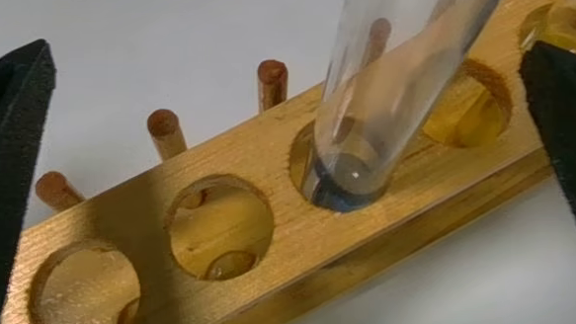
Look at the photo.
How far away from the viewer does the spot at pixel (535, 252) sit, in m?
0.224 metres.
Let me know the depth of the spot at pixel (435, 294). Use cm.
21.8 centimetres.
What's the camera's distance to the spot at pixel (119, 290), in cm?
19.4 centimetres.
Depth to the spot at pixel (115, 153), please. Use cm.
23.2 centimetres.
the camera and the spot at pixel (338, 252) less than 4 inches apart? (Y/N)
N.
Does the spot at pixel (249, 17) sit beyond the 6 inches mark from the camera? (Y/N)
Y.
